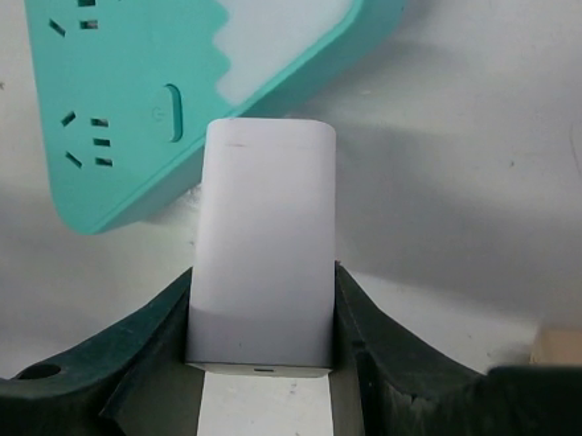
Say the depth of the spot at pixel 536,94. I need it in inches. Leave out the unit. 6
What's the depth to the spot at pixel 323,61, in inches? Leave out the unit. 5
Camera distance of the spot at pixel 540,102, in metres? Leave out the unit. 0.16
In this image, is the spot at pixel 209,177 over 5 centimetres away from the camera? yes
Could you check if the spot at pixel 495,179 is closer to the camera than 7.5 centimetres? no
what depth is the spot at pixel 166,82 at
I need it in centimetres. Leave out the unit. 15
